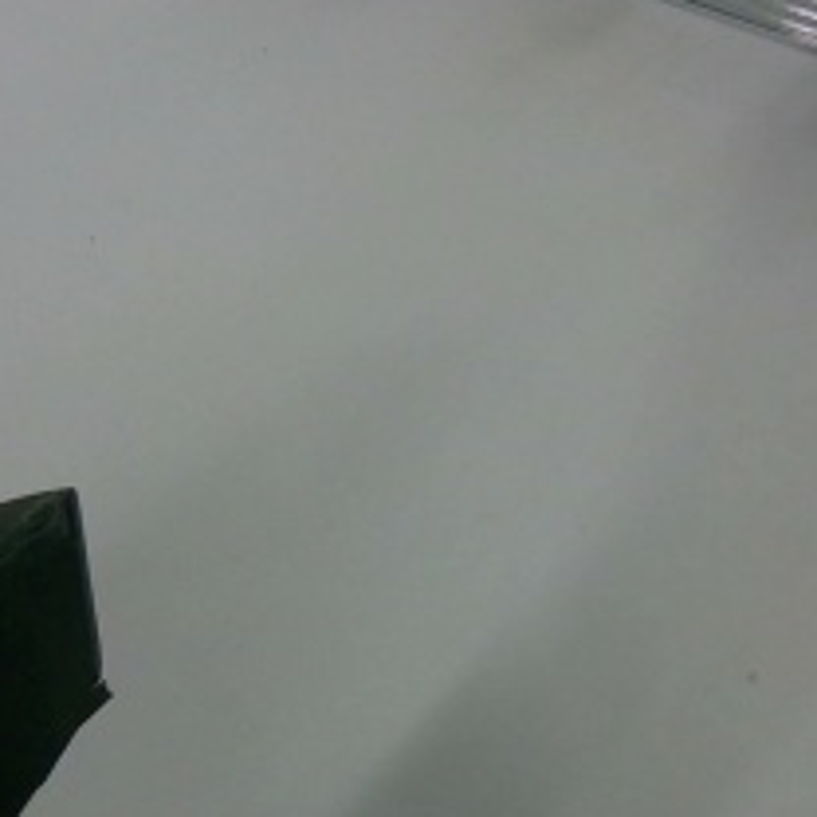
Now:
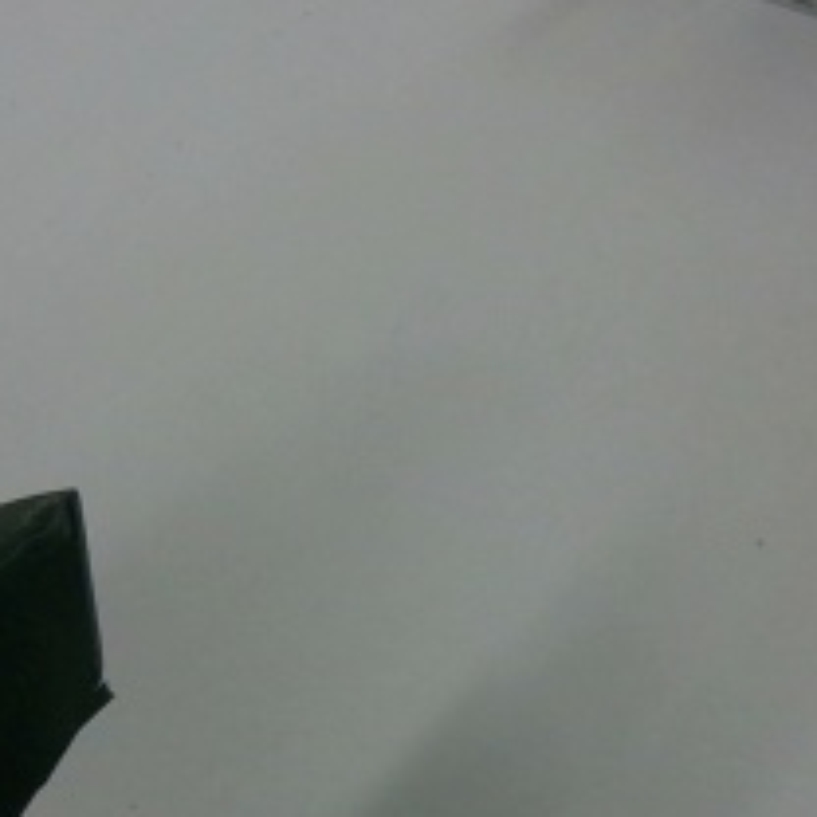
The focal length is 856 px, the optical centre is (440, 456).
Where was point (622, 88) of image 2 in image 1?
[598, 131]
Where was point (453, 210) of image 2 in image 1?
[412, 274]
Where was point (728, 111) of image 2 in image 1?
[712, 159]
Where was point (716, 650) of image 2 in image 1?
[693, 810]
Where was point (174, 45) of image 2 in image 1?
[115, 80]
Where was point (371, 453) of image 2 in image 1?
[312, 569]
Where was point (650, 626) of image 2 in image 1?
[619, 781]
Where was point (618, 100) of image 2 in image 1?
[594, 145]
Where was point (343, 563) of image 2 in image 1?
[278, 705]
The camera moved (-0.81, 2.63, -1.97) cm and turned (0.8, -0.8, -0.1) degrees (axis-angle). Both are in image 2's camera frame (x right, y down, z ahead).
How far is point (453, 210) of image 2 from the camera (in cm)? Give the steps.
Same point in image 1: (412, 274)
Lens distortion: small
Without the rotation = (412, 274) rotated by (-0.8, 0.8, 0.1) degrees = (424, 286)
Parallax in y = 286 - 210 = 76 px
Pixels from centre = 286 - 456 = -170 px
Depth = (focal length · move down - pixels from centre · move ahead) / parallax = (856 · 2.63 - (-170) · (-1.97)) / 76 = (2251.28 - 334.9) / 76 = 1916.38 / 76 = 25.2 cm
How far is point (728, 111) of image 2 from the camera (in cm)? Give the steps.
Same point in image 1: (712, 159)
Lens distortion: small
Without the rotation = (712, 159) rotated by (-0.8, 0.8, 0.1) degrees = (724, 171)
Parallax in y = 171 - 111 = 60 px
Pixels from centre = 171 - 456 = -285 px
Depth = (focal length · move down - pixels from centre · move ahead) / parallax = (856 · 2.63 - (-285) · (-1.97)) / 60 = (2251.28 - 561.45) / 60 = 1689.83 / 60 = 28.2 cm
